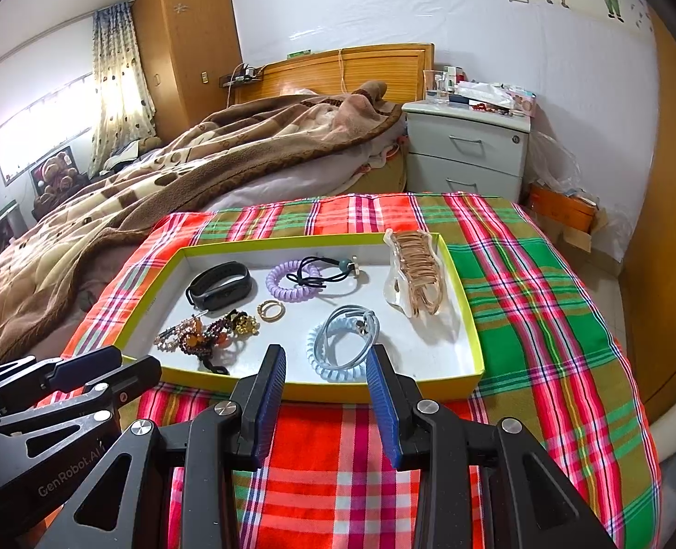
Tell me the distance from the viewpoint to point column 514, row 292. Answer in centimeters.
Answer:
22.7 centimetres.
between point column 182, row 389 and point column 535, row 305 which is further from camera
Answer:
Point column 535, row 305.
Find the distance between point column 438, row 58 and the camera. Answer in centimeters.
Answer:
95.1 centimetres.
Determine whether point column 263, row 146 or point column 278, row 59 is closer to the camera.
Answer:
Point column 263, row 146.
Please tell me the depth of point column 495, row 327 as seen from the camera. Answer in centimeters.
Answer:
20.3 centimetres.
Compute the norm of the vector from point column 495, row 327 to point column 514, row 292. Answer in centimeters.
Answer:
5.1 centimetres.
